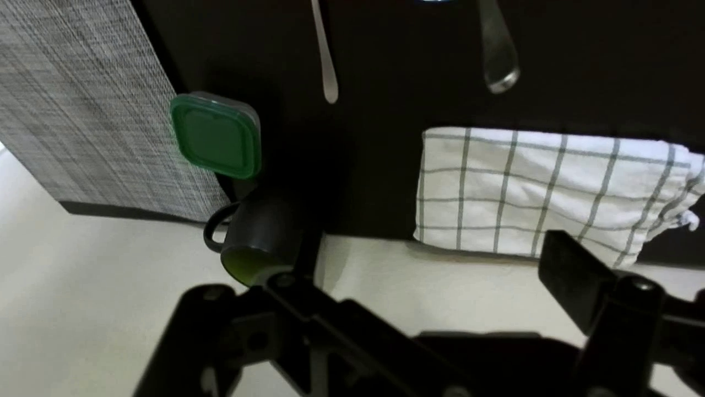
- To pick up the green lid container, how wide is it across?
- 91 millimetres
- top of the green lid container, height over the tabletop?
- 37 millimetres
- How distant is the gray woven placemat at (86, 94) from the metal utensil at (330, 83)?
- 282 millimetres
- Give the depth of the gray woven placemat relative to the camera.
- 441 millimetres
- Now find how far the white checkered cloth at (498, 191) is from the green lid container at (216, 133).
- 280 millimetres
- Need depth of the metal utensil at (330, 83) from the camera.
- 363 millimetres
